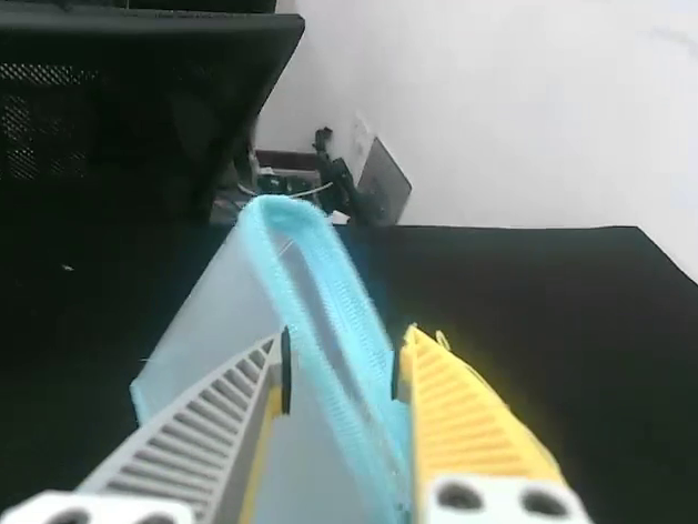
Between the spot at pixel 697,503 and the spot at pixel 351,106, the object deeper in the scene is the spot at pixel 351,106.
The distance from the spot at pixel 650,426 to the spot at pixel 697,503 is 7.1cm.
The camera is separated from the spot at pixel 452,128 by 101.2cm.
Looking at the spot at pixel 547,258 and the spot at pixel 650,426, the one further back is the spot at pixel 547,258.
